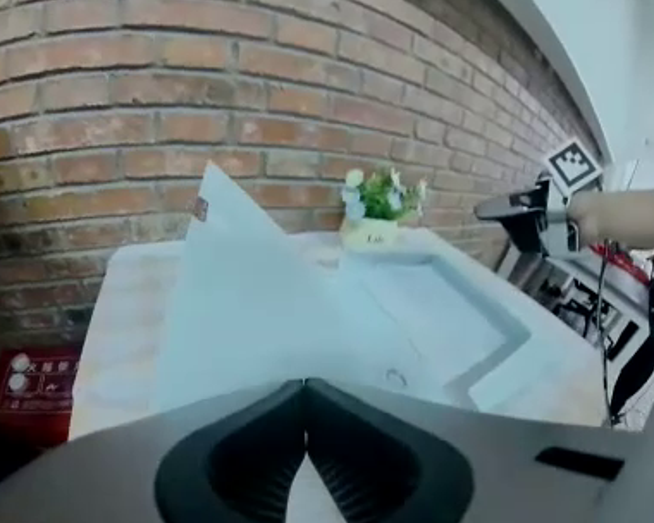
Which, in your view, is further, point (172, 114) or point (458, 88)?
point (458, 88)

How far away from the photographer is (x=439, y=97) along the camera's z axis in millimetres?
568

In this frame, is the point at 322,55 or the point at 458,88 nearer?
the point at 322,55

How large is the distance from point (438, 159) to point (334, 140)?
34.1 centimetres

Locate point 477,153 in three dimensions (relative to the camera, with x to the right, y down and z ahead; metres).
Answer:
(0.490, -0.342, 0.753)

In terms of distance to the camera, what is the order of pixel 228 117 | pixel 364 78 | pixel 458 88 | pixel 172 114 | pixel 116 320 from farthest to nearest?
pixel 458 88 → pixel 364 78 → pixel 228 117 → pixel 172 114 → pixel 116 320

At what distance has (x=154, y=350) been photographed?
0.262m

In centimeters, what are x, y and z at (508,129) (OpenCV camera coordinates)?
(65.4, -46.0, 78.0)

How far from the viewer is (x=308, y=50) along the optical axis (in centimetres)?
38.1

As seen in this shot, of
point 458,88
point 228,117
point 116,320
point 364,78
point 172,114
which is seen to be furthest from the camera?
point 458,88

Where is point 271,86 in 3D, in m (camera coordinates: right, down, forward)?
(-0.090, -0.300, 0.387)

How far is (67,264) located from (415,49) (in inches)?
32.86

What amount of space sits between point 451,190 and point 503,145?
0.311 metres

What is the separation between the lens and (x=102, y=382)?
0.205m

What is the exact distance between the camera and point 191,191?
41.2 centimetres

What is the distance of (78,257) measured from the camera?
34.9 centimetres

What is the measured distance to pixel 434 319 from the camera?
1.323 ft

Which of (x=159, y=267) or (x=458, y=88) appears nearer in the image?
(x=159, y=267)

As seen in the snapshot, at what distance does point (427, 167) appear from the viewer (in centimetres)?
67.0

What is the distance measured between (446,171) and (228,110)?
61.7 centimetres

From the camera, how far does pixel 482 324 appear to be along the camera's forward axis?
1.361ft

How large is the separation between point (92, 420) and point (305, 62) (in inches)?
23.24

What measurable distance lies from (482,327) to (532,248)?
5.96 inches
